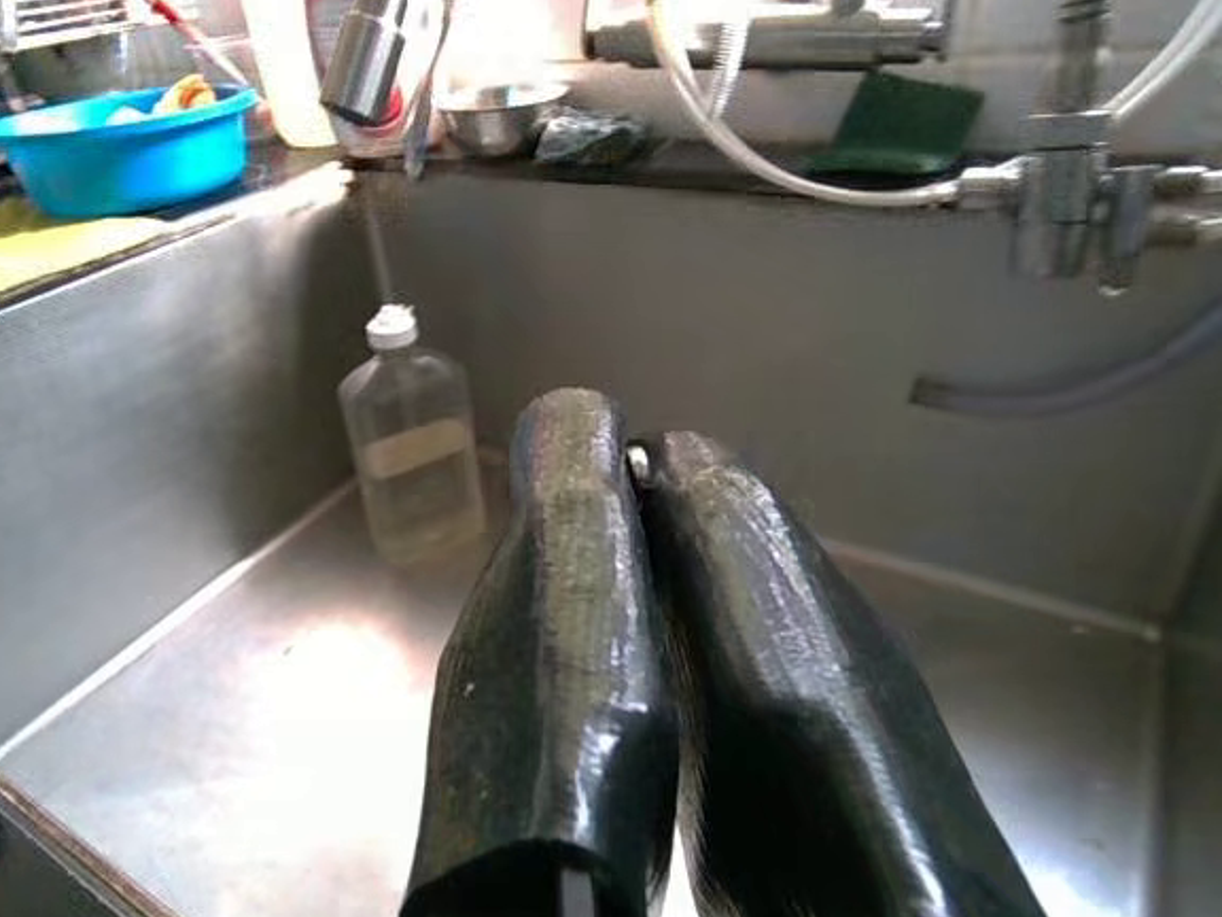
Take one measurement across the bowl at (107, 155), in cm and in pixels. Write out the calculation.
True size ≈ 13.5 cm
Opposite edges: (15, 171), (245, 133)
Size in the image = sqrt((245 - 15)^2 + (171 - 133)^2) = 233 px
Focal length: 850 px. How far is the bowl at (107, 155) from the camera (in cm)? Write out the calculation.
Depth = focal length * true size / size in the image = 850 * 13.5 / 233 = 49.2 cm
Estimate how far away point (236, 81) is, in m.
0.67
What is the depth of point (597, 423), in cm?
8.5
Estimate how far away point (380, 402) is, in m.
0.52
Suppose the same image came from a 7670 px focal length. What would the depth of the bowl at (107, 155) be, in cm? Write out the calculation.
Depth = focal length * true size / size in the image = 7670 * 13.5 / 233 = 444.4 cm
